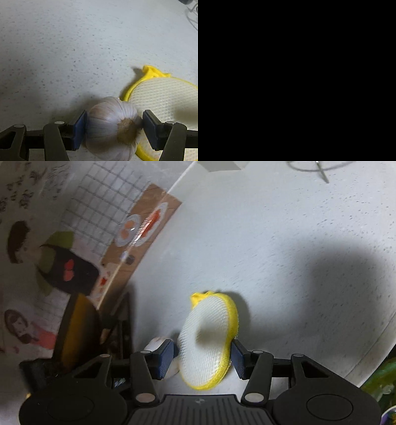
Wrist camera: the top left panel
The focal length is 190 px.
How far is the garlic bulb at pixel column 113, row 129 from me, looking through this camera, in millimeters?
Along the camera's viewing axis, the garlic bulb at pixel column 113, row 129 is 129 millimeters out.

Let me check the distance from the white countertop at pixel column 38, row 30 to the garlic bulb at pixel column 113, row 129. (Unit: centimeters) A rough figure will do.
The segment joining the white countertop at pixel column 38, row 30 and the garlic bulb at pixel column 113, row 129 has a length of 16 centimeters.

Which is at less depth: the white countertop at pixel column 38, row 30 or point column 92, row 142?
Looking at the white countertop at pixel column 38, row 30 and point column 92, row 142, what sits nearer the lens is point column 92, row 142.

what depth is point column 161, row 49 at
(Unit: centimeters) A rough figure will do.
The camera sees point column 161, row 49 at a depth of 28 centimeters.

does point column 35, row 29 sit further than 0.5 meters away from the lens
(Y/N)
N.

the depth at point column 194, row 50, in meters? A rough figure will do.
The camera is separated from point column 194, row 50 by 0.31 meters.

